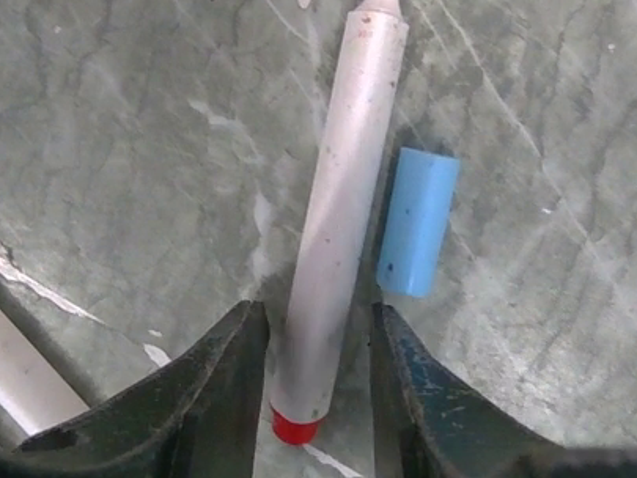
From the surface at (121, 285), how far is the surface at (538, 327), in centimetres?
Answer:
About 9.5 centimetres
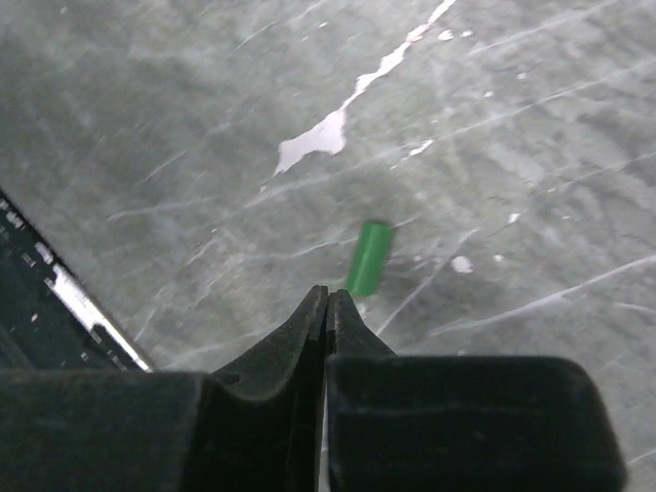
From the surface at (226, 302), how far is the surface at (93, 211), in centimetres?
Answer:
About 7.6 centimetres
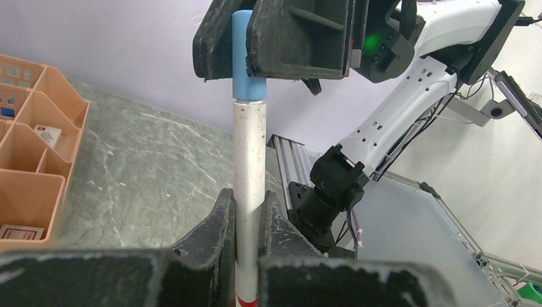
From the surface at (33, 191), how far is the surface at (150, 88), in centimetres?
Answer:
About 44.0 centimetres
